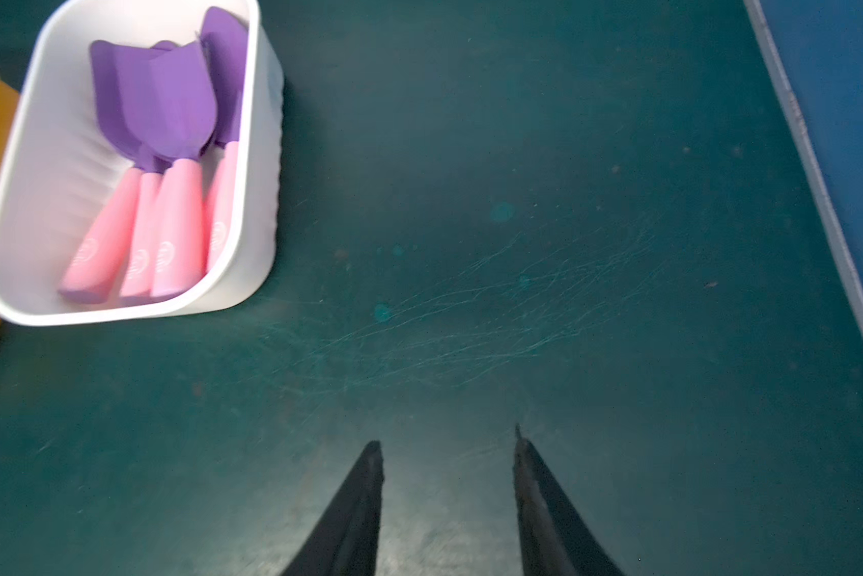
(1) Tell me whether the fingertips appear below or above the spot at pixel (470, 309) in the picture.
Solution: below
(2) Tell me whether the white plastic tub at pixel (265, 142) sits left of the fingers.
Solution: yes
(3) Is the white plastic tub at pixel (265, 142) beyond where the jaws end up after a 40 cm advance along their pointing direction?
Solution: no
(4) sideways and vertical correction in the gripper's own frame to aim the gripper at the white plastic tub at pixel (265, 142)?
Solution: left 13.3 cm, up 5.5 cm
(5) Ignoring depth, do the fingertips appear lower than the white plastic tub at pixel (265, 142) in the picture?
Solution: yes
